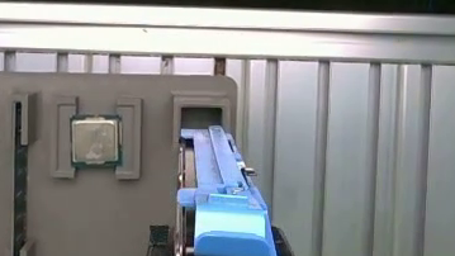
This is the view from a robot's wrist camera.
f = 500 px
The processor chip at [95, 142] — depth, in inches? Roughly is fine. approx. 14in
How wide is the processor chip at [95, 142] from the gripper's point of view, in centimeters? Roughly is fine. approx. 4cm
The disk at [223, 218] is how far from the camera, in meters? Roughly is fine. approx. 0.13m
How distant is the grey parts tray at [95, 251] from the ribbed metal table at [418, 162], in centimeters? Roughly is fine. approx. 26cm
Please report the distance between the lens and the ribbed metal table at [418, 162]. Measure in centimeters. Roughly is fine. approx. 39cm
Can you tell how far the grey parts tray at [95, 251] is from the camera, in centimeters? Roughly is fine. approx. 37cm
